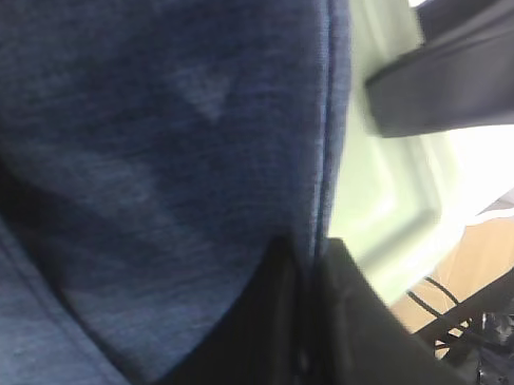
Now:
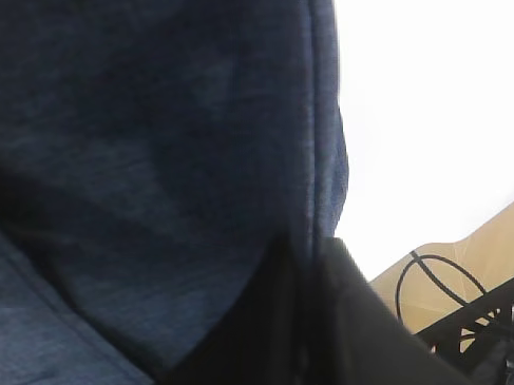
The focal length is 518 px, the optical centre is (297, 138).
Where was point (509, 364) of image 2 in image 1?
[482, 373]
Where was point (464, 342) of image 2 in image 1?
[440, 351]
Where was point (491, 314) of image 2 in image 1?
[464, 324]
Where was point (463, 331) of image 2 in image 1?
[437, 342]
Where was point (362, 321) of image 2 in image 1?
on the gripper
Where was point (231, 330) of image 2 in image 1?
on the gripper
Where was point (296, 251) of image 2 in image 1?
on the gripper
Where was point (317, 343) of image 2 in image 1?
on the gripper
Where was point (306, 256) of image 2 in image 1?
on the gripper
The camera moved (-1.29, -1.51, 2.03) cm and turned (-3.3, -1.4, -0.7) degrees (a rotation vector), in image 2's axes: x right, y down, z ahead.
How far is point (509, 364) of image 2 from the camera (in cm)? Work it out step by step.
Same point in image 1: (482, 373)
Lens distortion: small
Corrected for the turn = (482, 373) rotated by (3.3, 1.4, 0.7) degrees = (489, 342)
Disparity in y = 342 - 364 = -22 px
Pixels from centre = 342 - 138 = 204 px
Depth = (focal length * move down - pixels from centre * move ahead) / disparity = (518 * (-1.51) - 204 * 2.03) / (-22) = (-782.18 - 414.12) / (-22) = -1196.3 / (-22) = 54.4 cm
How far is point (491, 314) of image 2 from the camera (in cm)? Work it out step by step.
Same point in image 1: (464, 324)
Lens distortion: small
Corrected for the turn = (464, 324) rotated by (3.3, 1.4, 0.7) degrees = (473, 294)
Disparity in y = 294 - 314 = -20 px
Pixels from centre = 294 - 138 = 156 px
Depth = (focal length * move down - pixels from centre * move ahead) / disparity = (518 * (-1.51) - 156 * 2.03) / (-20) = (-782.18 - 316.68) / (-20) = -1098.86 / (-20) = 54.9 cm
